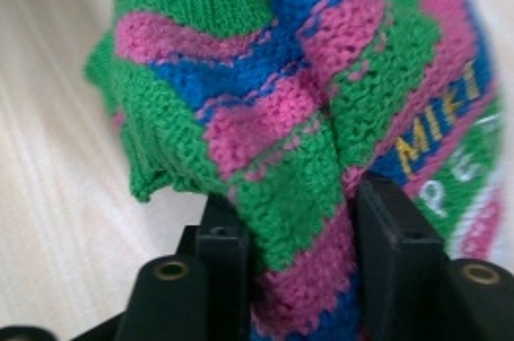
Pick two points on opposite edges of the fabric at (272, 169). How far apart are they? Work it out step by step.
True size: about 10.0 cm
Edges: (130, 169), (495, 169)
Size in pixels = 495 - 130 = 365 px
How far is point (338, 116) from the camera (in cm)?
8.8
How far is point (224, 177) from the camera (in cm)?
7.7
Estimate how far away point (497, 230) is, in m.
0.122
